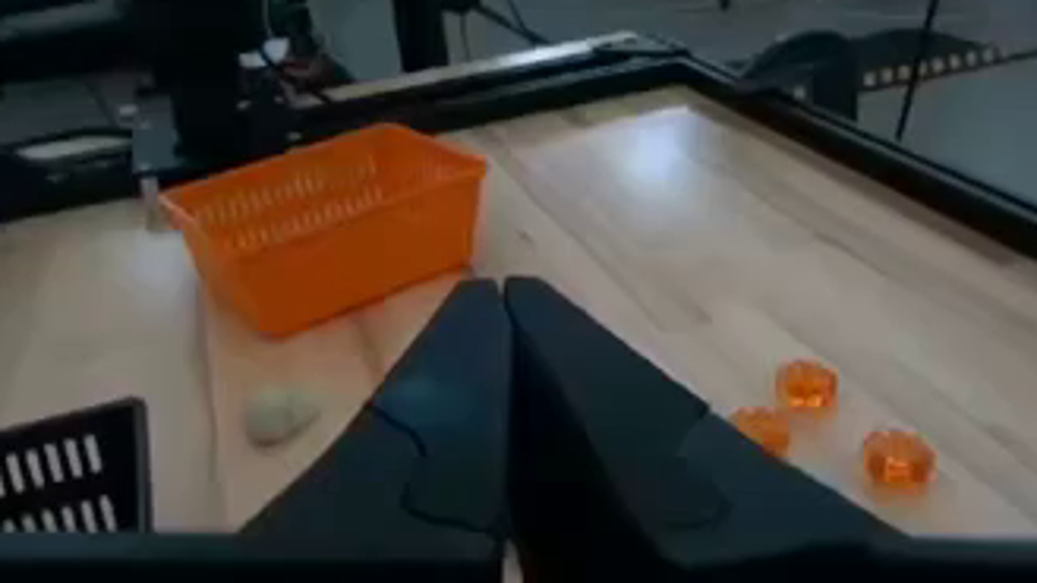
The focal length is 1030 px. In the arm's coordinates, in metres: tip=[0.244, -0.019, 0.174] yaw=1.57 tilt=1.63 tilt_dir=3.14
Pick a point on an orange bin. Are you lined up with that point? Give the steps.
Orange bin: pixel (389, 234)
Where the gripper would land if lowered vertically: below the image
Offset right in the image ≈ -0.035 m
Offset up in the image ≈ 0.391 m
Image right, in the arm's axes = (cos(yaw), sin(yaw)) = (cos(1.57), sin(1.57)) = (0.001, 1.000)
Image up, in the arm's axes = (-sin(yaw), cos(yaw)) = (-1.000, 0.001)
Move = offset right × image right + offset up × image up = -0.035 × (0.001, 1.000) + 0.391 × (-1.000, 0.001) = (-0.391, -0.035) m
Target = tip + move = (0.244, -0.019) + (-0.391, -0.035) = (-0.147, -0.054) m
Distance to move = √((-0.391)² + (-0.035)²) = 0.393 m
Lined up (within 0.02 m)? 0.393 ≥ 0.02, so no
